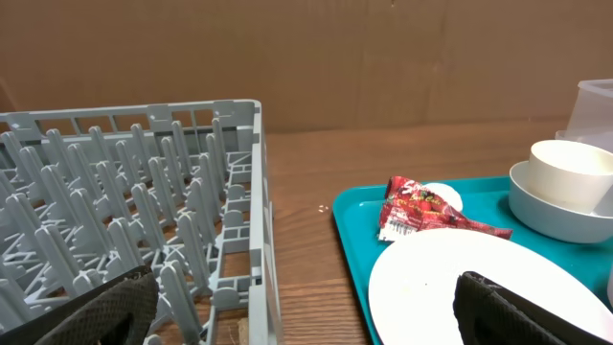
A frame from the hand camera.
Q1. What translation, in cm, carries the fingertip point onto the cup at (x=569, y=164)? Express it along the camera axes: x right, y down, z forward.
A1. (27.4, -4.4, 22.5)

